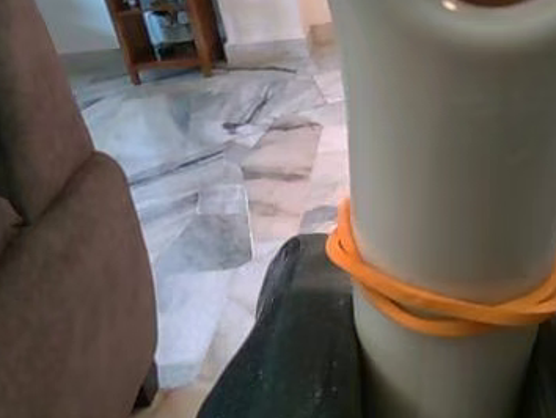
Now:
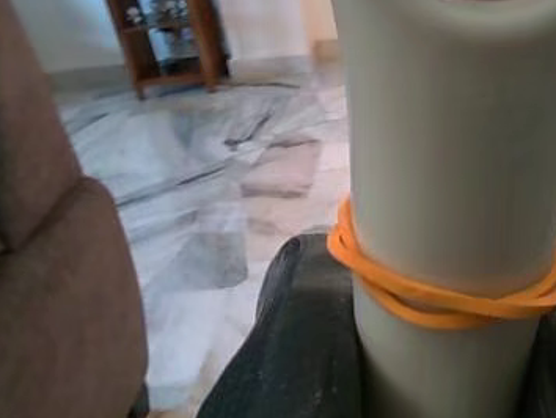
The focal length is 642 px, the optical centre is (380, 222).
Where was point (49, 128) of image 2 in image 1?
[61, 100]
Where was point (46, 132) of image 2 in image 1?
[60, 105]
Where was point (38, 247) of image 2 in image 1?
[54, 219]
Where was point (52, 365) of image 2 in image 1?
[70, 337]
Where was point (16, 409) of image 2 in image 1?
[36, 379]
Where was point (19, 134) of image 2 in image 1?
[34, 105]
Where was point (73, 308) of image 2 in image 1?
[88, 281]
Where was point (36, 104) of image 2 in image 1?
[50, 76]
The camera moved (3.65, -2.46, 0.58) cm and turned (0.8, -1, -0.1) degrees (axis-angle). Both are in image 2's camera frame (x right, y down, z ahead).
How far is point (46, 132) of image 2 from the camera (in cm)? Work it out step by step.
Match in image 1: (60, 105)
Lens distortion: small
Without the rotation = (60, 105) rotated by (-0.8, 1, 0.1) degrees = (75, 115)
Disparity in x = 75 - 46 = 29 px
Pixels from centre = 75 - 380 = -305 px
Depth = (focal length × move right - pixels from centre × move ahead) / disparity = (642 × 3.65 - (-305) × 0.58) / 29 = (2343.3 - (-176.9)) / 29 = 2520.2 / 29 = 86.9 cm
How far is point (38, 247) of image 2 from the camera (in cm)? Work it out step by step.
Match in image 1: (54, 219)
Lens distortion: small
Without the rotation = (54, 219) rotated by (-0.8, 1, 0.1) degrees = (68, 227)
Disparity in x = 68 - 38 = 30 px
Pixels from centre = 68 - 380 = -312 px
Depth = (focal length × move right - pixels from centre × move ahead) / disparity = (642 × 3.65 - (-312) × 0.58) / 30 = (2343.3 - (-180.96)) / 30 = 2524.26 / 30 = 84.1 cm
